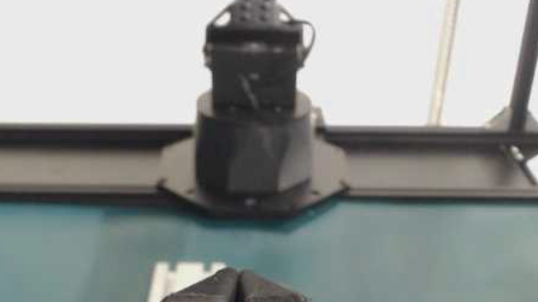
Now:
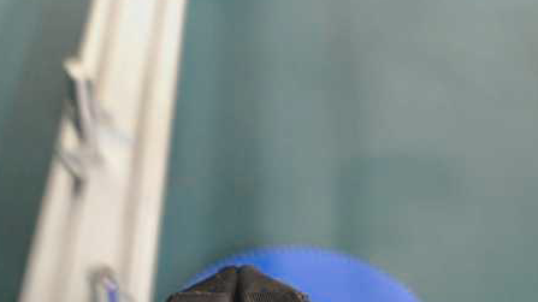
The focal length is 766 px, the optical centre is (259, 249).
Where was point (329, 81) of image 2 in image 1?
out of view
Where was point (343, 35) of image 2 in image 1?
out of view
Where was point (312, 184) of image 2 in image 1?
out of view
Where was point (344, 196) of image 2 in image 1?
out of view
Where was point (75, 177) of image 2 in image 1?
out of view
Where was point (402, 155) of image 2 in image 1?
out of view
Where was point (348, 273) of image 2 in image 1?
out of view
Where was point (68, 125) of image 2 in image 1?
out of view
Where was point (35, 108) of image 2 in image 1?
out of view
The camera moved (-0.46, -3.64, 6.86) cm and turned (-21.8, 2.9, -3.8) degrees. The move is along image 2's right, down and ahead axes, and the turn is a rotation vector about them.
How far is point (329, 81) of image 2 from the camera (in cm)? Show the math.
In image 1: out of view, so can't triangulate
Estimated depth ≈ 55.0 cm
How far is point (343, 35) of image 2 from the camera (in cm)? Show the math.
In image 1: out of view, so can't triangulate
Estimated depth ≈ 58.7 cm
